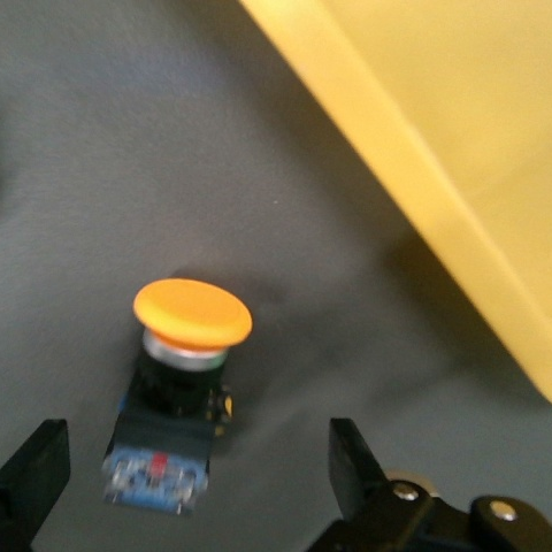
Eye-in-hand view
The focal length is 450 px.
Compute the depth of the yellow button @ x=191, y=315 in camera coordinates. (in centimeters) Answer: 14.4
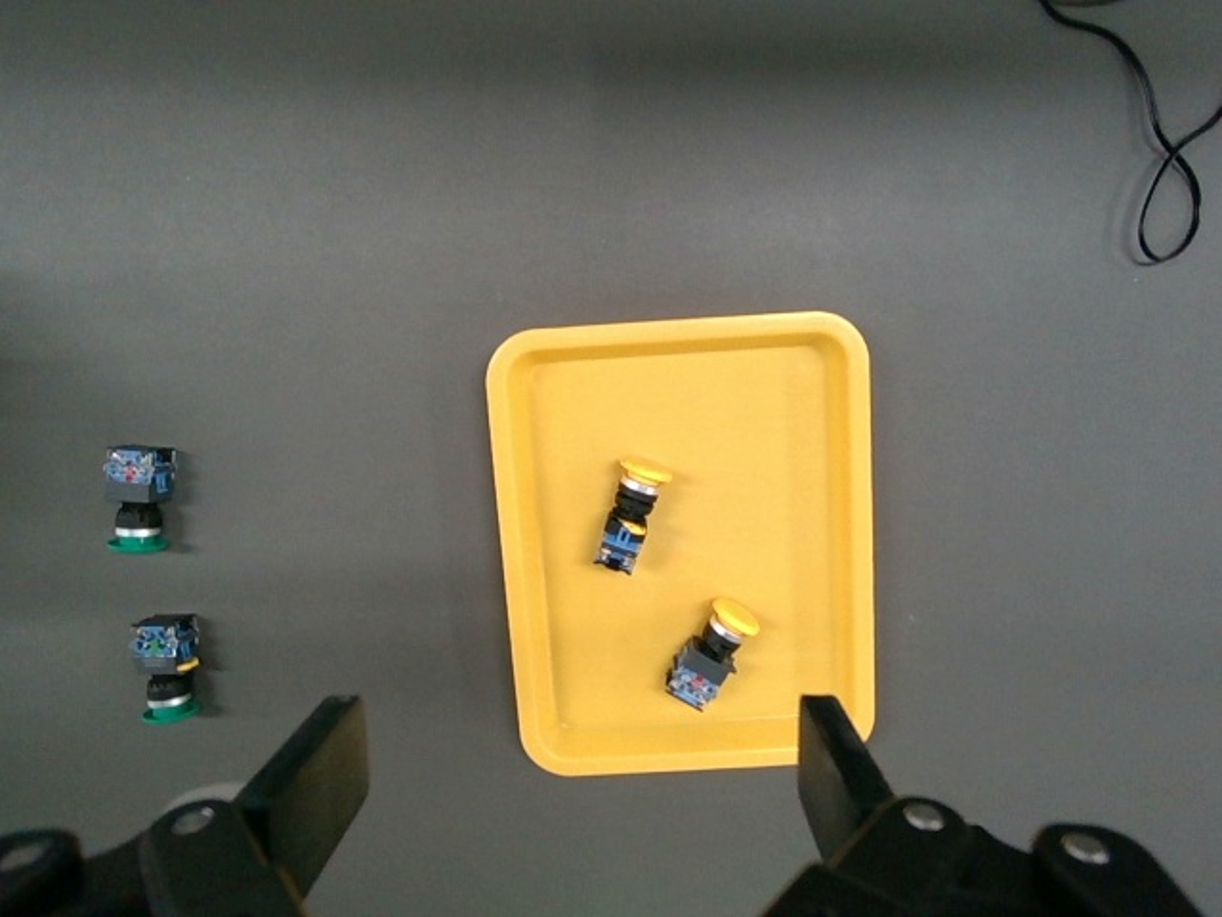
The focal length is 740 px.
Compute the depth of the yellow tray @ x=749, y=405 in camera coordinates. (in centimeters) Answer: 54.1
